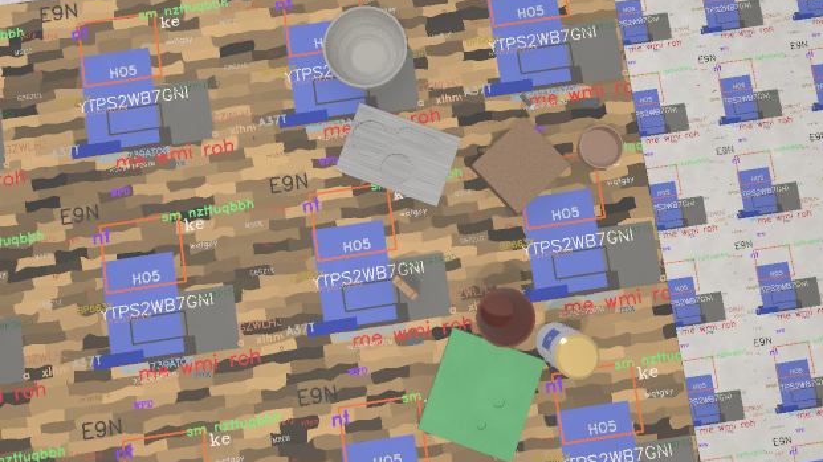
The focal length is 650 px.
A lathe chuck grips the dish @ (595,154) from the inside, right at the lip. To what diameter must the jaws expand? ~2.2 in
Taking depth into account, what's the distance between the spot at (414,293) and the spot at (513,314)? ~5.8 in
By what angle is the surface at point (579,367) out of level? ~0°
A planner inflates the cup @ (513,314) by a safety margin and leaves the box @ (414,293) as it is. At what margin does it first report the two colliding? ~3.0 in
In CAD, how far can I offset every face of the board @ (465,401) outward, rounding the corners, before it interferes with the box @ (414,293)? ~2.5 in
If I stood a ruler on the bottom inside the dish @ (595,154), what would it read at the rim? ~0.8 in
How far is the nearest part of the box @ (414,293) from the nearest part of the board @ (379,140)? ~4.1 in
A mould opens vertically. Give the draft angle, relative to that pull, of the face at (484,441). ~90°
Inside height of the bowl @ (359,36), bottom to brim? ~1.8 in
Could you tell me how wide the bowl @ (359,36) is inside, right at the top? ~4.2 in
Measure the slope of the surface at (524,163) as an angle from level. ~0°
